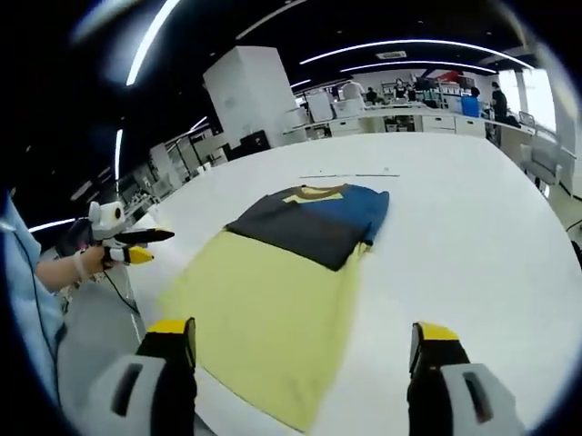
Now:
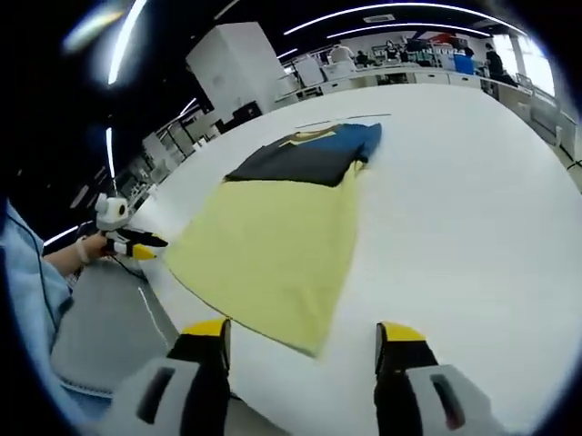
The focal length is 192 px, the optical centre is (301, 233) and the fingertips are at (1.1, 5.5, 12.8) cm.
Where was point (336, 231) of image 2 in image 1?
[332, 324]
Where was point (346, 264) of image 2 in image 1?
[341, 356]
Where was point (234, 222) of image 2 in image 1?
[231, 287]
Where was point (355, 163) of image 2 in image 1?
[359, 245]
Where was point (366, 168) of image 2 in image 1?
[370, 251]
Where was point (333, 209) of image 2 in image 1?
[332, 298]
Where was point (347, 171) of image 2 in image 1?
[351, 254]
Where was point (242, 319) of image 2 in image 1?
[228, 381]
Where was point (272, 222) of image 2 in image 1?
[270, 301]
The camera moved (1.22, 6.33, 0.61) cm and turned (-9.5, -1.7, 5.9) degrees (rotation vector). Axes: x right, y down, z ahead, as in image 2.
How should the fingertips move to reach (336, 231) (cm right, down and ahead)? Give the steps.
In image 1: (332, 324)
Lens distortion: too large to triangulate
Depth by eye ≈ 18.8 cm
Right of the camera = (x - centre x) · depth / focal length = (336 - 301) · 18.8 / 192 = 3.4 cm
Down from the camera = (y - centre y) · depth / focal length = (231 - 233) · 18.8 / 192 = -0.2 cm
From the fingertips = (right, down, depth) - fingertips = (3.4, -0.2, 18.8) - (1.1, 5.5, 12.8) = (2.3, -5.7, 6.0) cm
If I closed now, would that point be between the fingertips? no
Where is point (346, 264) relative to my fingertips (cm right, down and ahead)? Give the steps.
In image 1: (341, 356)
Lens distortion: too large to triangulate
Depth by eye ≈ 15.8 cm
Right of the camera ≈ 3.9 cm
Down from the camera ≈ 2.7 cm
From the fingertips = (right, down, depth) - fingertips = (3.9, 2.7, 15.8) - (1.1, 5.5, 12.8) = (2.8, -2.8, 3.0) cm
If I closed now, would that point be between the fingertips? no
